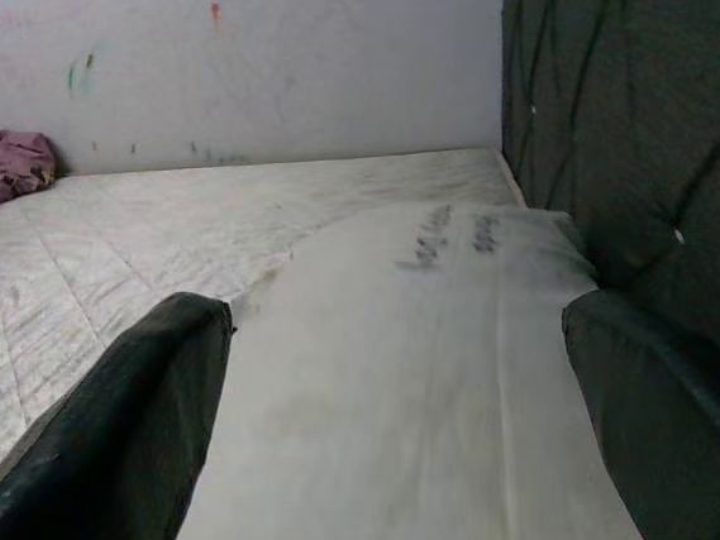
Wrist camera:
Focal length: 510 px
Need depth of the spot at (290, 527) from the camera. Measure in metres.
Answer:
0.201
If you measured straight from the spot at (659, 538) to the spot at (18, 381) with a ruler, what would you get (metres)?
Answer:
0.654
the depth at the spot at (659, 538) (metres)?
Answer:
0.075
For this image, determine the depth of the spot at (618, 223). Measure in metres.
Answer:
0.431
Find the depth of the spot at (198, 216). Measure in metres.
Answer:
1.023
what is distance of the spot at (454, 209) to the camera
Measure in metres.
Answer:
0.461
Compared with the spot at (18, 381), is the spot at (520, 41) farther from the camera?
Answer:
Yep.
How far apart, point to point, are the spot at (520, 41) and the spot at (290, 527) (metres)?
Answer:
0.917
